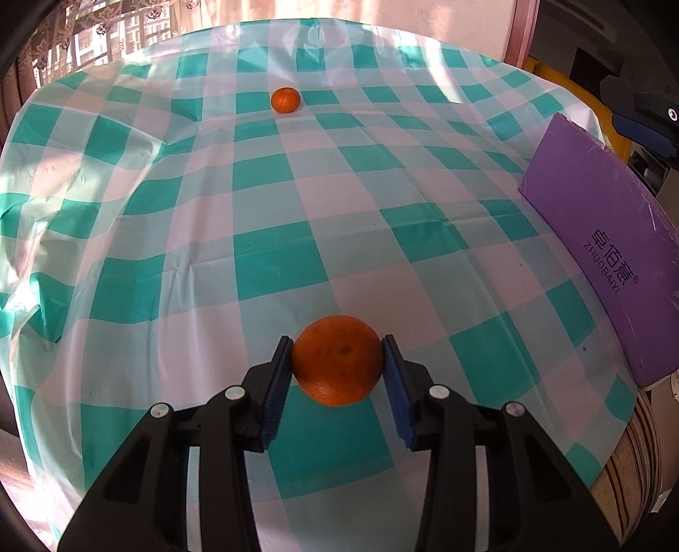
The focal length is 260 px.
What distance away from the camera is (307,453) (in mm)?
102

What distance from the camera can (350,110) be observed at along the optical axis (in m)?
0.343

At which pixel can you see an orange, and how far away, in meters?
(338, 360), 0.099 meters

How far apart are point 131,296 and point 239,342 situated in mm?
92

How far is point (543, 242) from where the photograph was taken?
0.664ft

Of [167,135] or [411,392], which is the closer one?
[411,392]

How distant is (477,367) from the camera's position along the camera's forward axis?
131mm

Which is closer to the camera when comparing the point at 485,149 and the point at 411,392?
the point at 411,392

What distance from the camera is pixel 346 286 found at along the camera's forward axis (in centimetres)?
15.7

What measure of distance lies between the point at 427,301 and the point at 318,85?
1.432 ft

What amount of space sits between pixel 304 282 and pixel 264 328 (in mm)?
38

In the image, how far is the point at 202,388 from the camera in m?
0.115

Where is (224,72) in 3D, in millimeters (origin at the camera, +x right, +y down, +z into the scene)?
(-200, -362, 318)

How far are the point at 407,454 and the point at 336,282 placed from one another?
106mm

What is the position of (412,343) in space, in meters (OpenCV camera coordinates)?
(0.041, 0.035, 0.138)

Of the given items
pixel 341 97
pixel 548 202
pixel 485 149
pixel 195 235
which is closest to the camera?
pixel 195 235

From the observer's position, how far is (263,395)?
78mm

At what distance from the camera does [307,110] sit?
334 mm

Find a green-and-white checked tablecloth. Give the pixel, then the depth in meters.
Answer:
(276, 238), 0.176 meters

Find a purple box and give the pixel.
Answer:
[603, 238]
